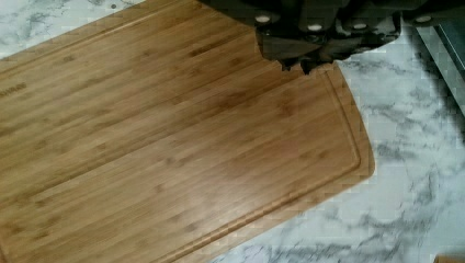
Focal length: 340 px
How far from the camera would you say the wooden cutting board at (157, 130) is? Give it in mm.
~370 millimetres
